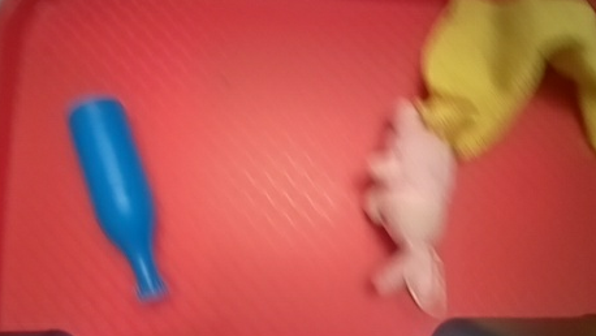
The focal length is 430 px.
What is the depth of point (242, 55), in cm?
28.1
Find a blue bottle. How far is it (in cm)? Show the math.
Position in the image: (112, 166)
Endpoints: (91, 98), (152, 298)
Span in pixels = √((152 - 91)² + (298 - 98)²) = 209 px
Physical span ≈ 12.1 cm
Depth = focal length · physical span / span in pixels = 430 · 12.1 / 209 = 24.9 cm
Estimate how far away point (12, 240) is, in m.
0.265
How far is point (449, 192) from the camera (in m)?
0.269
